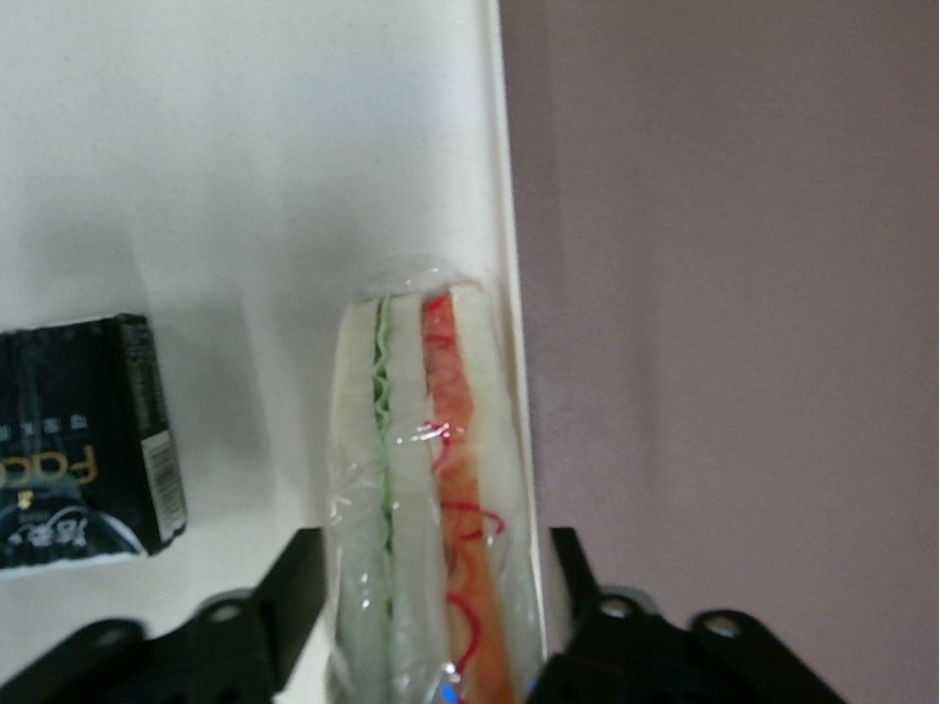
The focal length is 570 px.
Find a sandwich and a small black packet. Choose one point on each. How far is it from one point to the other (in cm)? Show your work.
Sandwich: pixel (435, 484), depth ≈ 15.1 cm
Small black packet: pixel (82, 439), depth ≈ 16.0 cm
Difference across the image ≈ 10.2 cm
Depth difference = 16.0 − 15.1 = 0.9 cm
Distance = √(difference across the image² + depth difference²) = √(10.2² + 0.9²) = 10.2 cm
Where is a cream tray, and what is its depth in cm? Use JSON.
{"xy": [222, 176], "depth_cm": 18.9}
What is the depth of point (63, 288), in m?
0.185
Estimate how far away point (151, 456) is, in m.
0.171
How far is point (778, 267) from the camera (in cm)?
21.2
